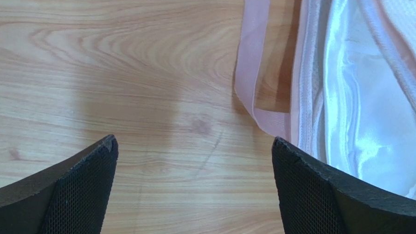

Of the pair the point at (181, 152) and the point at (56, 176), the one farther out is the point at (181, 152).
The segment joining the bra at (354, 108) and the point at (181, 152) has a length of 15 centimeters.
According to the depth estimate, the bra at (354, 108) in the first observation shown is 25 centimeters from the camera.
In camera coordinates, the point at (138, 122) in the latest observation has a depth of 22 centimeters.
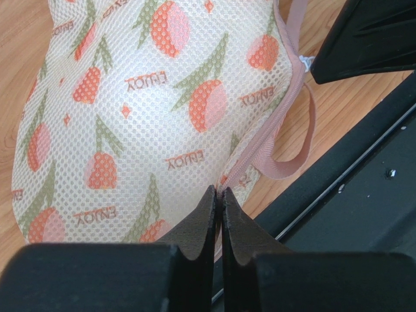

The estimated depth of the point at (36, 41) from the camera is 23 centimeters.
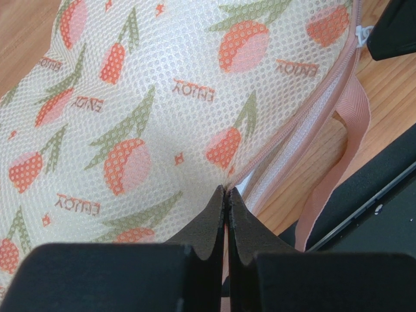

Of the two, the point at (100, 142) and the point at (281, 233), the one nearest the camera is the point at (100, 142).
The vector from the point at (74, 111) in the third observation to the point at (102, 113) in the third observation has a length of 2 centimeters.
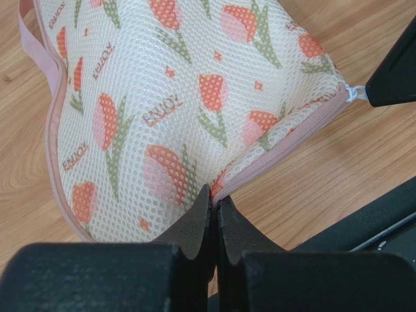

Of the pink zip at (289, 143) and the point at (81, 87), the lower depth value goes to the pink zip at (289, 143).
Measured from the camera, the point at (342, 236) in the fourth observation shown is 20 centimeters away.
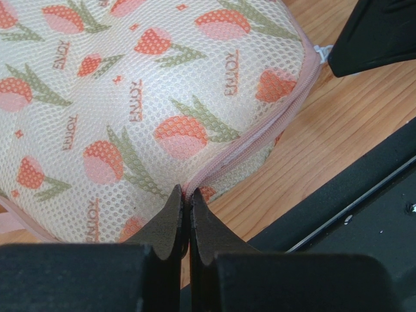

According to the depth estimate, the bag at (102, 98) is 15 centimeters from the camera.
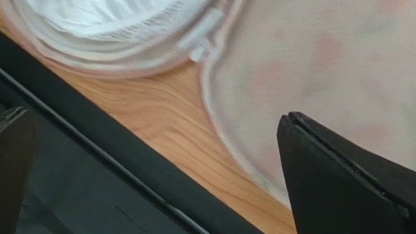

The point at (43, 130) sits 33 centimeters from the camera.
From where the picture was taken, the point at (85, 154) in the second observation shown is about 16 centimeters away.
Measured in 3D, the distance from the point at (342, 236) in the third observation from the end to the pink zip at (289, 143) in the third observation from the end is 12 centimeters.
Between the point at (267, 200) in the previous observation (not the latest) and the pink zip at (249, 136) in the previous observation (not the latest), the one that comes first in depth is the pink zip at (249, 136) in the previous observation (not the latest).
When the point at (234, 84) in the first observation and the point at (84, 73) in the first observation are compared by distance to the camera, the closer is the point at (84, 73) in the first observation.
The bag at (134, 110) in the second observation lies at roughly 16 centimeters from the camera.
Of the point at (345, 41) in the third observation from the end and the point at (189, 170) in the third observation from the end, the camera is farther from the point at (345, 41) in the third observation from the end.
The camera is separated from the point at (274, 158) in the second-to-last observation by 21 centimeters.
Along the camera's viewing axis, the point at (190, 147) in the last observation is 31 centimeters out.
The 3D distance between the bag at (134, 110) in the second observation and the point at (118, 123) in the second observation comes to 1 centimeter.
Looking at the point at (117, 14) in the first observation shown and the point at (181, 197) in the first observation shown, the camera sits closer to the point at (117, 14) in the first observation shown.
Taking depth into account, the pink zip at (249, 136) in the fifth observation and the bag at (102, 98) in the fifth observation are 8 centimeters apart.
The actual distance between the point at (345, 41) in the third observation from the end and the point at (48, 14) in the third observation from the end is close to 23 centimeters.
